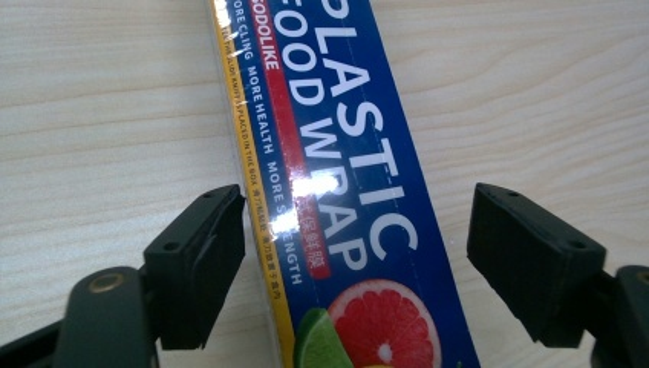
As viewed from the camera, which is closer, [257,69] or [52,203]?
[257,69]

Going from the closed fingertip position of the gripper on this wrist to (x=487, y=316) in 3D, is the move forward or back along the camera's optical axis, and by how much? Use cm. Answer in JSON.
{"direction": "forward", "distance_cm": 3.2}

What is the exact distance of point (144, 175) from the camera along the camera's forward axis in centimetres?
13.2

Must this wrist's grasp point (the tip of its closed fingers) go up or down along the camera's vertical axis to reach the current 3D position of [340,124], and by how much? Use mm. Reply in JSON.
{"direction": "up", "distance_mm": 22}

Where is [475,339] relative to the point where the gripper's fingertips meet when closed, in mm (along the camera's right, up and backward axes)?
(55, -59, -29)

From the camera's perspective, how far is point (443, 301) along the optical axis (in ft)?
0.245

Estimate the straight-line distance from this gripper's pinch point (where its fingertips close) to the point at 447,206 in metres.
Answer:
0.063

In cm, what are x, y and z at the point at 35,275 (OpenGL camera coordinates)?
(-10.2, -3.2, -11.7)

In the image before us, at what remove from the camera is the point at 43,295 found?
0.380ft

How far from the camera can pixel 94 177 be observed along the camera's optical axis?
12.8 centimetres

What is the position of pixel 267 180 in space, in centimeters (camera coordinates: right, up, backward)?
(-1.3, 0.1, -7.3)

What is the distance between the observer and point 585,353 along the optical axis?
145 mm

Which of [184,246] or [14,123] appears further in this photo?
[14,123]

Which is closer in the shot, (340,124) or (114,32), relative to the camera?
(340,124)

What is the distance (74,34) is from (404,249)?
0.161 metres

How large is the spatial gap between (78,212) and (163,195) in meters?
0.030

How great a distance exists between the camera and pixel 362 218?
0.075m

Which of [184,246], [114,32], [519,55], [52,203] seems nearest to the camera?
[184,246]

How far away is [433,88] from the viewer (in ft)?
0.555

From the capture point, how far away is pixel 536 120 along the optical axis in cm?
17.7

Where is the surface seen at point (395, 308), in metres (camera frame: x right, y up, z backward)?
(0.015, -0.027, -0.071)

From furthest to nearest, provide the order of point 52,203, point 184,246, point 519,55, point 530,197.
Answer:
1. point 519,55
2. point 530,197
3. point 52,203
4. point 184,246

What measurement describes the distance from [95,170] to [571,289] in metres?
0.155

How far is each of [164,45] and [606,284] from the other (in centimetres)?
17.1

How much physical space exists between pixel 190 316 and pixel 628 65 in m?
0.268

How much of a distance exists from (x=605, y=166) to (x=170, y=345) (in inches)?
8.61

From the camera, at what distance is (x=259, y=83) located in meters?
0.078
